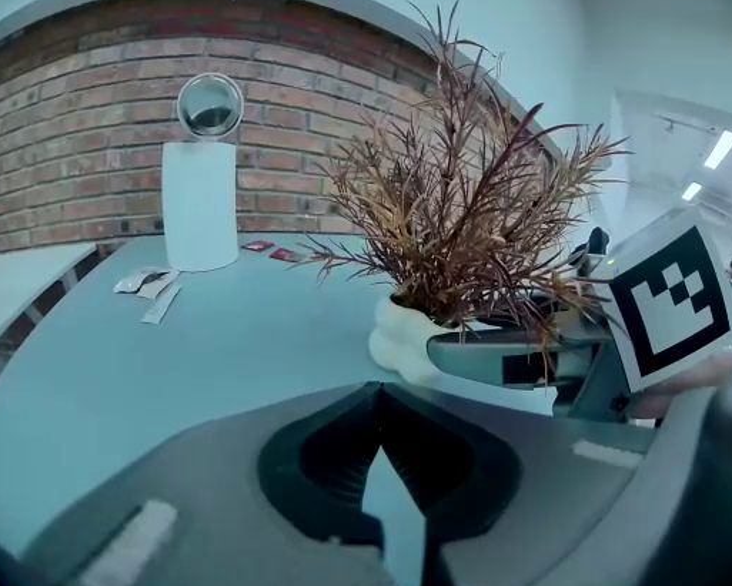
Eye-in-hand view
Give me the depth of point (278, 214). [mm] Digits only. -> 558
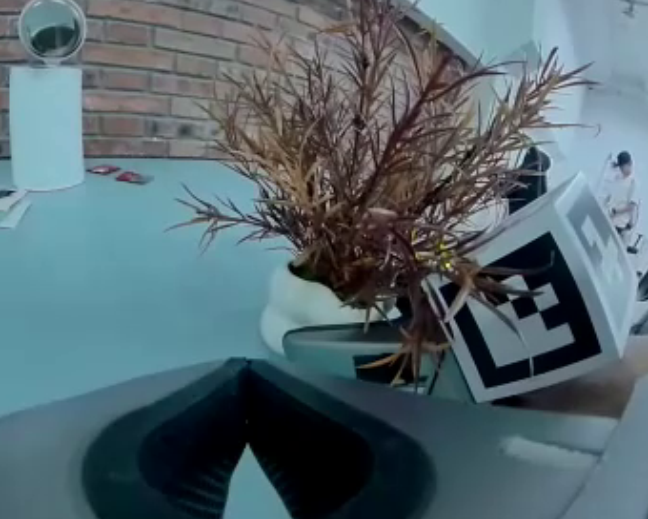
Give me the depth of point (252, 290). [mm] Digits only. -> 297
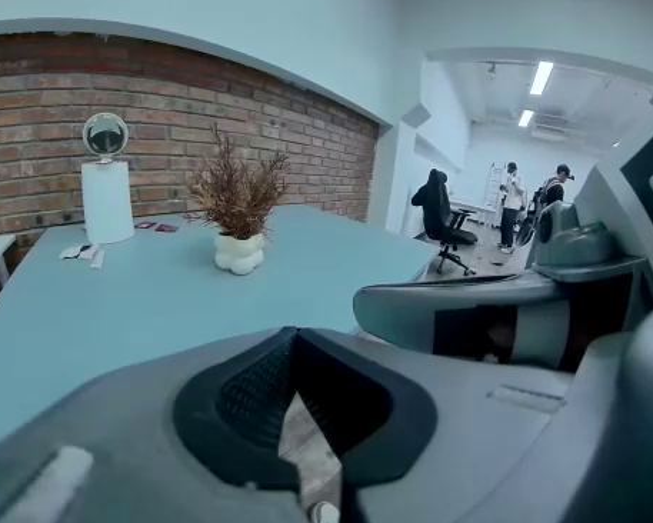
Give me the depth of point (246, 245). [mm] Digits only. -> 392
